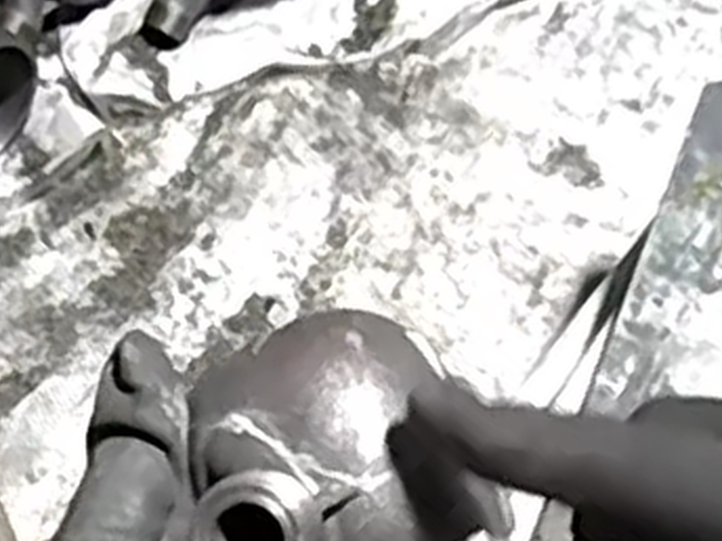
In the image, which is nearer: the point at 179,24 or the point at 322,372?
the point at 322,372

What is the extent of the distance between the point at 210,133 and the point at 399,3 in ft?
0.420

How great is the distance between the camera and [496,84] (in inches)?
29.05

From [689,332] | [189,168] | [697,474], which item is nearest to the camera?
[697,474]

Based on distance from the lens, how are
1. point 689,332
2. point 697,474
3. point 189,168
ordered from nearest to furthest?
point 697,474 < point 689,332 < point 189,168

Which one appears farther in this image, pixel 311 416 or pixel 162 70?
pixel 162 70

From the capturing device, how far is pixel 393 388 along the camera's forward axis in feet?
0.985

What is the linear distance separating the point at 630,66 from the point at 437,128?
11.2cm

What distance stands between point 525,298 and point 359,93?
14.4 cm

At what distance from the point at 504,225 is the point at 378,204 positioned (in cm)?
6.5

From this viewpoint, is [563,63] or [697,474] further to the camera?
[563,63]

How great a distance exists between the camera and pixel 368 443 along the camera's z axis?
0.293 meters

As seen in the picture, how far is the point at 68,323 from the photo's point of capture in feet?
2.189

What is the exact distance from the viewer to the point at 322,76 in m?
0.734

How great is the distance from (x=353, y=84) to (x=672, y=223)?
0.807 feet

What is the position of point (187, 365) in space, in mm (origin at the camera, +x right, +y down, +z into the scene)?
(-85, 47, 663)

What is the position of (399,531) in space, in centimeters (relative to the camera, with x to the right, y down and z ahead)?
(0.8, 5.6, 29.1)

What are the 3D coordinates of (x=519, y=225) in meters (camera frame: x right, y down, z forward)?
(0.080, -0.023, 0.705)

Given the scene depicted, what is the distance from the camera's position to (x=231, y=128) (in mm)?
712

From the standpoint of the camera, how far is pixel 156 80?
720mm

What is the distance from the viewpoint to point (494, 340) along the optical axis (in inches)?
26.71

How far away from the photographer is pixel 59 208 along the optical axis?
0.689 metres
